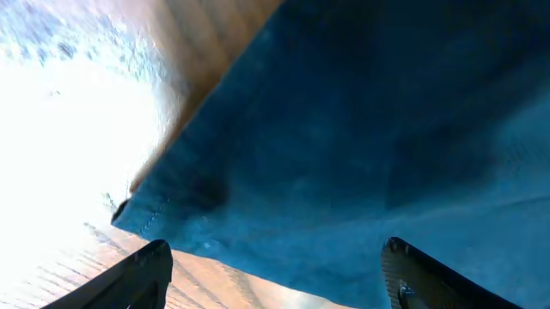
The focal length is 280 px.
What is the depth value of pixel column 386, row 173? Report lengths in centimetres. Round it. 14
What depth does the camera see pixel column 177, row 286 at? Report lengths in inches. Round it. 6
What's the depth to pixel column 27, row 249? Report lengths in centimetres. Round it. 12
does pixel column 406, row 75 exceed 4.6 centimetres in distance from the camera Yep
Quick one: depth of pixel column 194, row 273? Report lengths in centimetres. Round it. 16
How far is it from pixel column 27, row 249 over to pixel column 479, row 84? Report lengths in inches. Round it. 8
